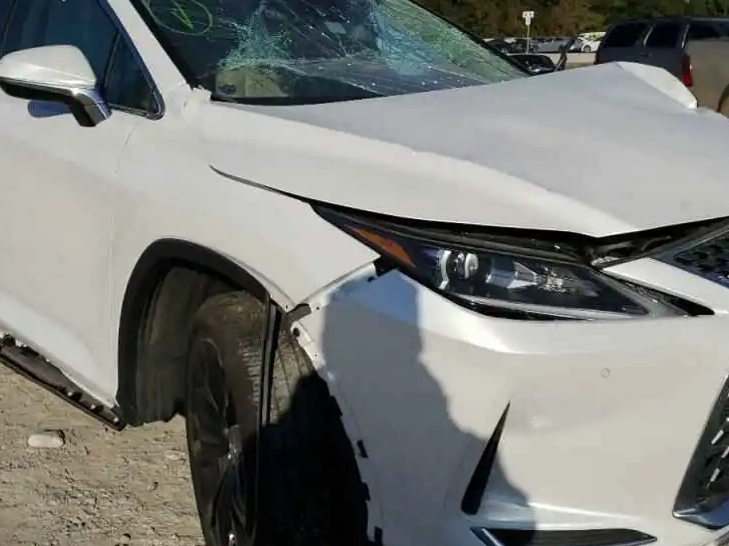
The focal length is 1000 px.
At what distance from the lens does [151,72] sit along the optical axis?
2.94 metres

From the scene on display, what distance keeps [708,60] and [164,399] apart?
8969mm

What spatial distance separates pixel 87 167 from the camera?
9.94 feet

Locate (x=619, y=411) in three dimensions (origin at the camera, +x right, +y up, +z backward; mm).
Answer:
(544, -295, -2163)

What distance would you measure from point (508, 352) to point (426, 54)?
185cm

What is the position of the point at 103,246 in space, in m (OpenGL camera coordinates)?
(-0.78, 0.08, -2.96)

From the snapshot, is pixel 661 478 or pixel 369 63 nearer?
pixel 661 478

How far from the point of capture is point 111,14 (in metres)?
3.18

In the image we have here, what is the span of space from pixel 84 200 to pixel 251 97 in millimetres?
620

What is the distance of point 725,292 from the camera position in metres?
2.23

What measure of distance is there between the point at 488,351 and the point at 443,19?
2.56 metres

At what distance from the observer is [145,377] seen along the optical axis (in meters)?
2.98

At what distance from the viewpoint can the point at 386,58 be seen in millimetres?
3464

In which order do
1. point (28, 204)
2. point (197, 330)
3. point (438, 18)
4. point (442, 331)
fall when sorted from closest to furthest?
point (442, 331)
point (197, 330)
point (28, 204)
point (438, 18)

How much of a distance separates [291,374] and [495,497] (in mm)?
556

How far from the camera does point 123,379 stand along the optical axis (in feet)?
9.75

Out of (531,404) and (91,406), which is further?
(91,406)

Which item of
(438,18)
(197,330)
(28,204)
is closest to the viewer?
(197,330)

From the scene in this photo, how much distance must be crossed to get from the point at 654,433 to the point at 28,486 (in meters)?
2.27

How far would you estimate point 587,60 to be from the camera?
105ft

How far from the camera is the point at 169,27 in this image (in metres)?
3.11

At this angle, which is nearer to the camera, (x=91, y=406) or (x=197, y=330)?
(x=197, y=330)

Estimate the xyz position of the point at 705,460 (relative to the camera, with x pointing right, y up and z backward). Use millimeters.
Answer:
(770, -422, -2300)
